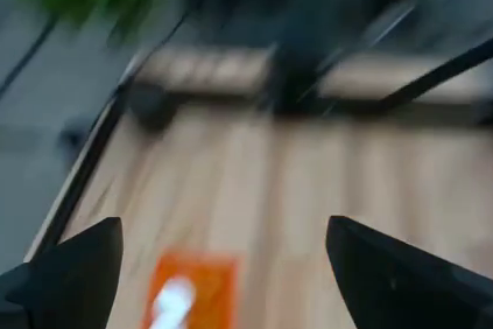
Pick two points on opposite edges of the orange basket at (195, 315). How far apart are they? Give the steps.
True span ~ 12.3 cm
Edges: (145, 311), (232, 319)
Span in the image = sqrt((232 - 145)**2 + (319 - 311)**2) = 87 px
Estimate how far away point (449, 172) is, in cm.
60.8
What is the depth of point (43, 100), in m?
2.115
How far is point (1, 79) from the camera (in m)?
2.273
